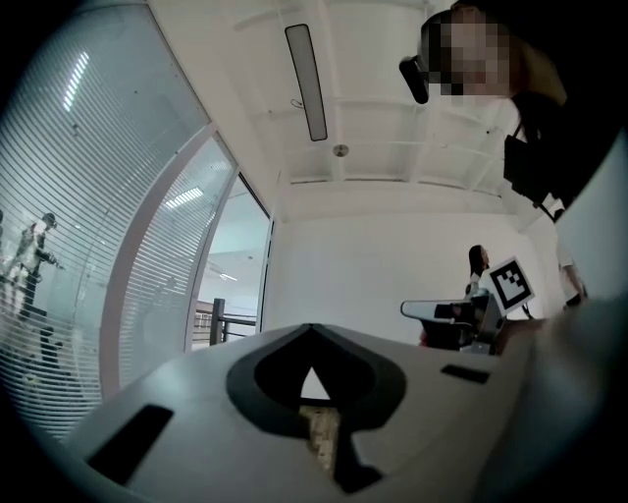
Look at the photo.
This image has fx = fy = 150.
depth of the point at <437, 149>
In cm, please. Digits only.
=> 186.6
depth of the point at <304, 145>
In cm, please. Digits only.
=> 223.9
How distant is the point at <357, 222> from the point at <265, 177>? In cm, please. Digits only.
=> 147.7
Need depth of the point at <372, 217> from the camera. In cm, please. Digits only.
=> 217.7
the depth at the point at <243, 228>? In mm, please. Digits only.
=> 2778
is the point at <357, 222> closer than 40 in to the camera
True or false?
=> false
